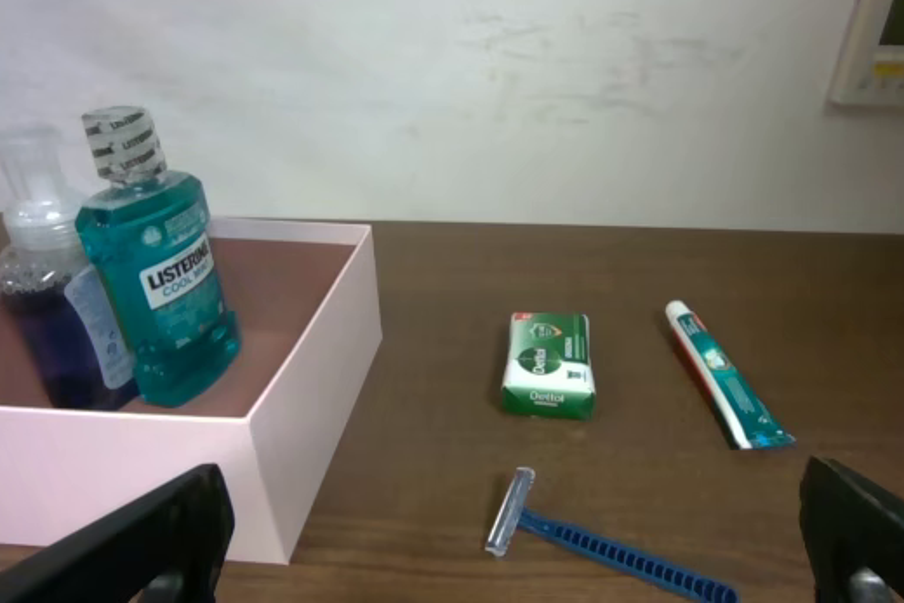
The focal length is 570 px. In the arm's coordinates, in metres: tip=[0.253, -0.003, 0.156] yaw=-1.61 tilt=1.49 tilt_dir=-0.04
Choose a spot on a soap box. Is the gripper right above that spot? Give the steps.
Soap box: pixel (546, 379)
Going straight down, the gripper lands: below the image
Gap right in the image ≈ 0.031 m
Gap up in the image ≈ 0.209 m
Image right, in the arm's axes = (cos(yaw), sin(yaw)) = (cos(-1.61), sin(-1.61)) = (-0.039, -0.999)
Image up, in the arm's axes = (-sin(yaw), cos(yaw)) = (0.999, -0.039)
Move = gap right · image right + gap up · image up = 0.031 · (-0.039, -0.999) + 0.209 · (0.999, -0.039) = (0.208, -0.039) m
Target = tip + move = (0.253, -0.003) + (0.208, -0.039) = (0.461, -0.042) m
Length of the move = √(0.208² + (-0.039)²) = 0.212 m
Lined up (within 0.02 m)? 0.212 ≥ 0.02, so no
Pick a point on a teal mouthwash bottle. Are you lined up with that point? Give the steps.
Teal mouthwash bottle: pixel (141, 219)
Going straight down, the gripper lands: below the image
Gap right in the image ≈ -0.194 m
Gap up in the image ≈ 0.214 m
Image right, in the arm's axes = (cos(yaw), sin(yaw)) = (cos(-1.61), sin(-1.61)) = (-0.039, -0.999)
Image up, in the arm's axes = (-sin(yaw), cos(yaw)) = (0.999, -0.039)
Move = gap right · image right + gap up · image up = -0.194 · (-0.039, -0.999) + 0.214 · (0.999, -0.039) = (0.221, 0.185) m
Target = tip + move = (0.253, -0.003) + (0.221, 0.185) = (0.474, 0.182) m
Length of the move = √(0.221² + 0.185²) = 0.288 m
Lined up (within 0.02 m)? 0.288 ≥ 0.02, so no
